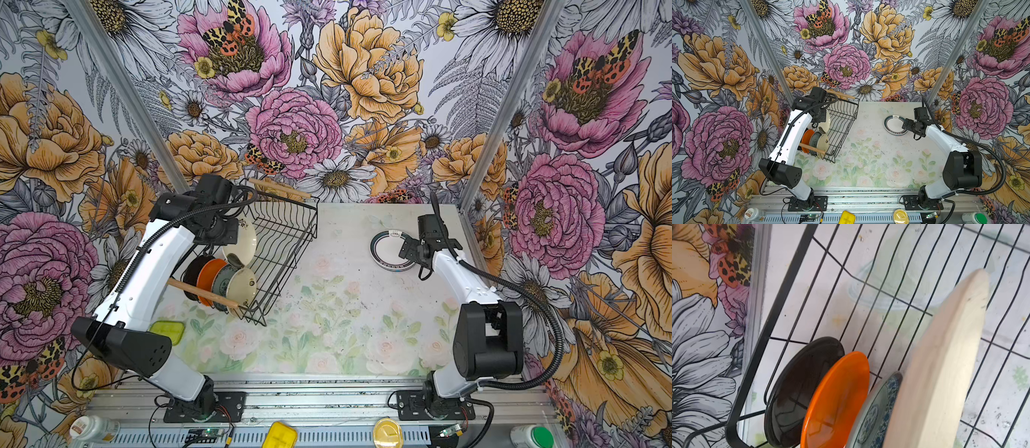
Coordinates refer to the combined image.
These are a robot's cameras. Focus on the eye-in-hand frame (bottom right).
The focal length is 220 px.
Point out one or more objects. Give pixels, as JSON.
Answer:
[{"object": "cream plate", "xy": [936, 376]}]

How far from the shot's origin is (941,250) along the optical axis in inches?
13.61

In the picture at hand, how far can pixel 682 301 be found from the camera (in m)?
0.391

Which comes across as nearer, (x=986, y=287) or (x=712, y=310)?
(x=986, y=287)

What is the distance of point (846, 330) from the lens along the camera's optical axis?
391mm

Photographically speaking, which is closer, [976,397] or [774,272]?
[976,397]

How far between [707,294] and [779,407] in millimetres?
272

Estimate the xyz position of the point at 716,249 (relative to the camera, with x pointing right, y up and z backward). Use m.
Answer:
(-0.233, 0.142, -0.442)

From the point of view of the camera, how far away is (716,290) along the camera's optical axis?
44.7 centimetres

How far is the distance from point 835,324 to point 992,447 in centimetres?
31.0

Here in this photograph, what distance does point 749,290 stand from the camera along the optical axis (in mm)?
515

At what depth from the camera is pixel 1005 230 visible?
0.317 meters

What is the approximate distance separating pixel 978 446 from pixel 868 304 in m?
0.273

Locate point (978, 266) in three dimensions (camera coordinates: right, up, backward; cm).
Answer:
(19.7, 10.1, -32.5)

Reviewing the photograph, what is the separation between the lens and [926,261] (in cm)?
35.3

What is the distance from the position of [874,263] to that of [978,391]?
10.07 inches

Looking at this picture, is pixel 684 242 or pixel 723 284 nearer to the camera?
pixel 684 242

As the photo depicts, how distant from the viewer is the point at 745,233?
50.3cm
